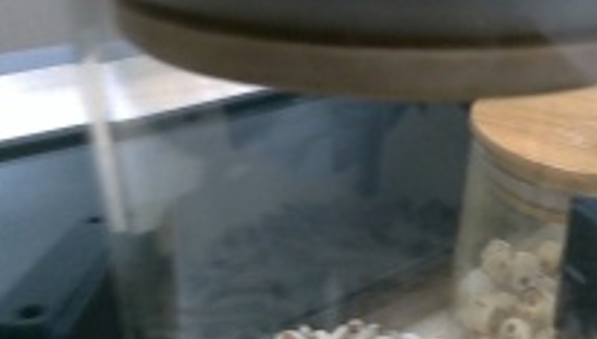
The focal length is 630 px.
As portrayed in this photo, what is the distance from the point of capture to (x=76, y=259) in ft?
0.264

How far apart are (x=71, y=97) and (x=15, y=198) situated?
0.167 meters

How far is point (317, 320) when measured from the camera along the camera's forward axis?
0.060 meters

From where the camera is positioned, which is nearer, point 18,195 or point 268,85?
point 268,85

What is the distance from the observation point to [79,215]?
0.944ft

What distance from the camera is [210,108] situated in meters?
0.053

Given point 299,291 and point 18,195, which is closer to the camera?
point 299,291

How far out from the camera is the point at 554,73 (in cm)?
4.9

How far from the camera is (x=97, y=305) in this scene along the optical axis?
0.245 ft

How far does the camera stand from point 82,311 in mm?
72

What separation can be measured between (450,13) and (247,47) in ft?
0.051

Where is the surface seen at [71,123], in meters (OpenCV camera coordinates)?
(-0.147, -0.030, 0.410)

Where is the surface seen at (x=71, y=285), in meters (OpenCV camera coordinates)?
(-0.027, 0.014, 0.074)

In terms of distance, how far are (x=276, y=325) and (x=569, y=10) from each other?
38 millimetres

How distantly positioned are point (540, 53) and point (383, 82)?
0.48 inches

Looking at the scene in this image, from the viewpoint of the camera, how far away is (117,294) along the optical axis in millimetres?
78

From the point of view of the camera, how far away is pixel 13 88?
1.546ft

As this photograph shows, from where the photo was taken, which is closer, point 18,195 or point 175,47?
point 175,47

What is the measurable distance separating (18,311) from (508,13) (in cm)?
5.9

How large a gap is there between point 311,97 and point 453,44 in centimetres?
1.2

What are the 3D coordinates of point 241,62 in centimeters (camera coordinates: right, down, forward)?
(-0.4, -0.9, 5.0)
